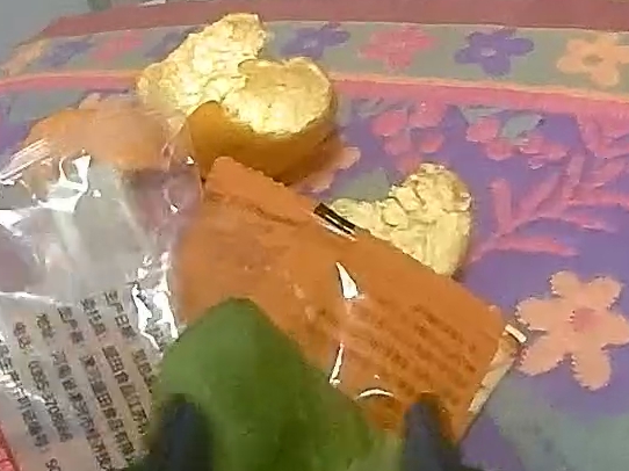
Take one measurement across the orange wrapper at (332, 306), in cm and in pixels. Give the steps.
Actual size ≈ 7.7 cm
Endpoints: (188, 227), (489, 393)
Size in pixels = sqrt((489 - 188)^2 + (393 - 227)^2) = 344 px
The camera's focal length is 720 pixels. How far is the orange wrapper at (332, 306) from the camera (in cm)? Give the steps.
Distance from the camera = focal length * actual size / size in pixels = 720 * 7.7 / 344 = 16.1 cm
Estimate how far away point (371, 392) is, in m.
0.140
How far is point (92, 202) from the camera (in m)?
0.162
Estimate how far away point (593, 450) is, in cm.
13.8
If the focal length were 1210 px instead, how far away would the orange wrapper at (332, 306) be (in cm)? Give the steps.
Distance from the camera = focal length * actual size / size in pixels = 1210 * 7.7 / 344 = 27.1 cm
